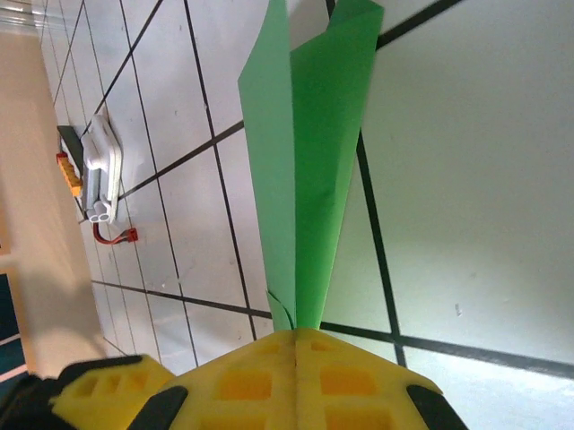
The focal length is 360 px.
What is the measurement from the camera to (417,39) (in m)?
0.103

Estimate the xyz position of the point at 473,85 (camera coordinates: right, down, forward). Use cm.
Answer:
(5.0, -3.6, 9.4)

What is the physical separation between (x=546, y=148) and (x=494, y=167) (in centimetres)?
1.2

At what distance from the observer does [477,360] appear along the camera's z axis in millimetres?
105

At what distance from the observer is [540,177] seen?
86 mm

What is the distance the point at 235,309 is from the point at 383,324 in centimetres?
11.1

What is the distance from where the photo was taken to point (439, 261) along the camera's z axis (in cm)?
11.0

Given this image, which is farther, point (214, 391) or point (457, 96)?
point (457, 96)

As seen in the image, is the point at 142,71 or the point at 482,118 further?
the point at 142,71

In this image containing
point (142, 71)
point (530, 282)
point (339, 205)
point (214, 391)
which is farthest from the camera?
point (142, 71)

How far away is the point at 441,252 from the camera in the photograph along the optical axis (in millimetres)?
109

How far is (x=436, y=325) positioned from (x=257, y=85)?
120 millimetres

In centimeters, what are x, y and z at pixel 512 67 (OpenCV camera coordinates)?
(5.6, -3.7, 8.6)

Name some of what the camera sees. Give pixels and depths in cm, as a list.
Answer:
- paper (309, 161): 13.7 cm

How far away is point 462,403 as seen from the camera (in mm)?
112

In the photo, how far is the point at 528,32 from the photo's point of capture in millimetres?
83

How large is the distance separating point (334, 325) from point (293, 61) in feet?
0.357

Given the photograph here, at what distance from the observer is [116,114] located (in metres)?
0.335
